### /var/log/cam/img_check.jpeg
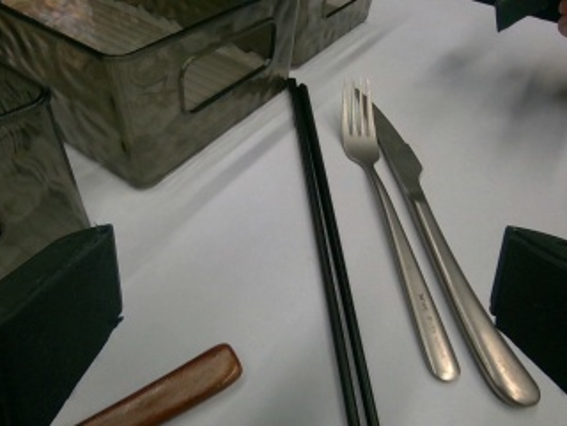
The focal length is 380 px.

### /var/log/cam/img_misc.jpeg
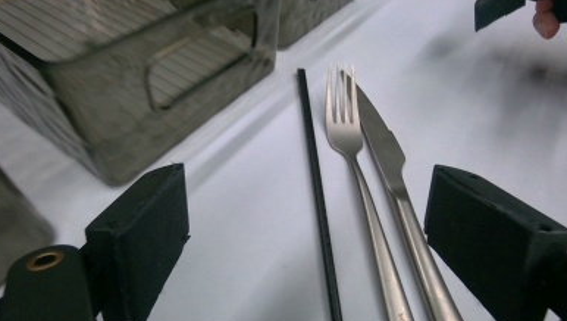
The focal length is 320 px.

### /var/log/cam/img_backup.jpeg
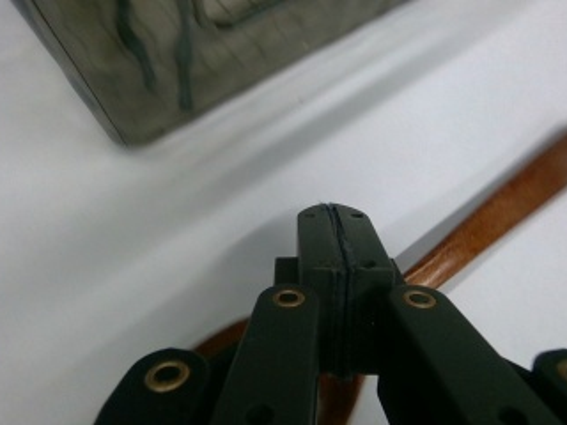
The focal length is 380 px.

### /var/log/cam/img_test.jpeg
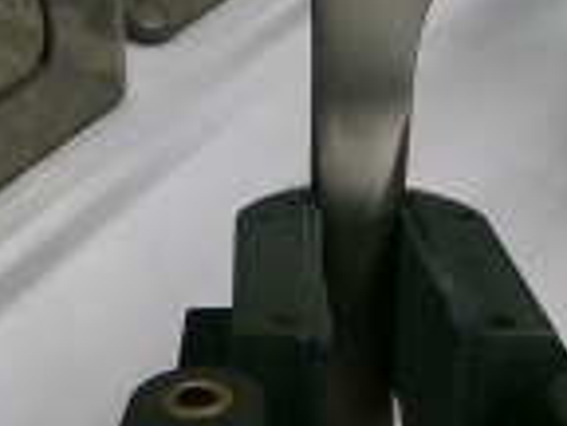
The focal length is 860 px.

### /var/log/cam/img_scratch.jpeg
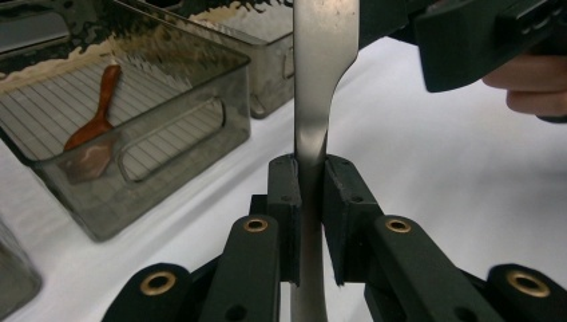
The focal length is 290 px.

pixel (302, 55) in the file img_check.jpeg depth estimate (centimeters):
31.2
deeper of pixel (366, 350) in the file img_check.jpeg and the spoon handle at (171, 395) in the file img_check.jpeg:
pixel (366, 350) in the file img_check.jpeg
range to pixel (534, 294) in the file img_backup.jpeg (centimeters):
11.5
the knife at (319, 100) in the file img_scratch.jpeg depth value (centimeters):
10.4
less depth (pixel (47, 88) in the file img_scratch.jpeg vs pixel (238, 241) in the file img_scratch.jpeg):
pixel (238, 241) in the file img_scratch.jpeg
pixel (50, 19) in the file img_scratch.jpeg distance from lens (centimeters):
31.4
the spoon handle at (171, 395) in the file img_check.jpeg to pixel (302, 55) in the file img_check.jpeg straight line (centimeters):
26.7
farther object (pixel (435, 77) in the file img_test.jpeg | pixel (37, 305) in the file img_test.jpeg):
pixel (435, 77) in the file img_test.jpeg
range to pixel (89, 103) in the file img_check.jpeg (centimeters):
17.9
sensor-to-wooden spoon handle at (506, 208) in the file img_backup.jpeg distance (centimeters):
12.3
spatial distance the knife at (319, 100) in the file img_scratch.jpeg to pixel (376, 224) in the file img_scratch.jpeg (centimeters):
5.2
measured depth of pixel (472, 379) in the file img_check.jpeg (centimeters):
16.1
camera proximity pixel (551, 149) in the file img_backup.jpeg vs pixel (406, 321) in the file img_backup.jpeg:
pixel (406, 321) in the file img_backup.jpeg
